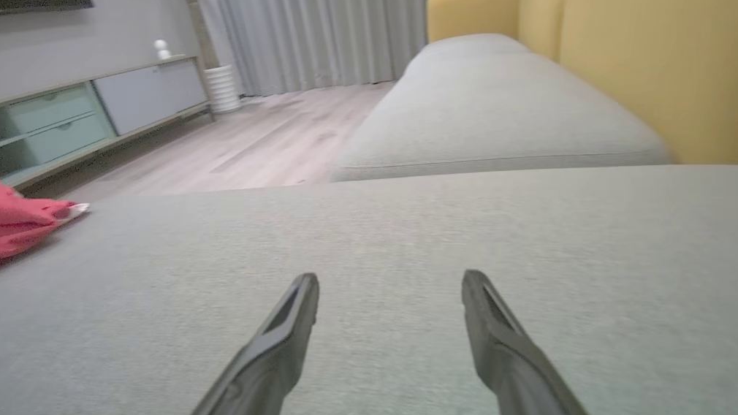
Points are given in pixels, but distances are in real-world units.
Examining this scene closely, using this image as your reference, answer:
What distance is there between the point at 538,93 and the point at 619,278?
62.7 cm

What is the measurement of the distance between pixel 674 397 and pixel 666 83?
2.135ft

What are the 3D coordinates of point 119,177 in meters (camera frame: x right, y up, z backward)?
(-1.382, 0.160, -2.075)

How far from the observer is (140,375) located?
0.668 ft

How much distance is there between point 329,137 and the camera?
6.955 feet

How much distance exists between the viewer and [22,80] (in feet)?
6.791

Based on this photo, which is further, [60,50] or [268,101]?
[268,101]

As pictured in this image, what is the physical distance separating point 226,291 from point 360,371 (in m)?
0.129

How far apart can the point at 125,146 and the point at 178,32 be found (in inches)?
43.14

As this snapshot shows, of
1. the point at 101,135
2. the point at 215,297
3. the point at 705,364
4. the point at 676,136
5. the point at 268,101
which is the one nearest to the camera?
the point at 705,364

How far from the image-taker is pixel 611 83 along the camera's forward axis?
0.838 metres

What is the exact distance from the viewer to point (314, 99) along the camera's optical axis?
3339 mm

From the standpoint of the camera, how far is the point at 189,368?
20.2 centimetres

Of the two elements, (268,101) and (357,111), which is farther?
(268,101)

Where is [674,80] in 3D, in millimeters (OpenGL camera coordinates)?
(492, 205, -573)

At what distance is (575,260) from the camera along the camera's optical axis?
0.231 m

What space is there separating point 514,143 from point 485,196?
0.878ft

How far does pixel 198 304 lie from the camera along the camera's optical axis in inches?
9.90

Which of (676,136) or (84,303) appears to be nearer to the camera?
(84,303)

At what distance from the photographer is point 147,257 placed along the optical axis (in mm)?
330

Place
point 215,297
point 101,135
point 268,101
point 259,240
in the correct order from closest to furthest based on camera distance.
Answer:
point 215,297 < point 259,240 < point 101,135 < point 268,101

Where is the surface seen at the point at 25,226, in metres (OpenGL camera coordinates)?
(-0.372, -0.020, -0.394)

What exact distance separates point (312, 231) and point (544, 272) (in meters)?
0.190
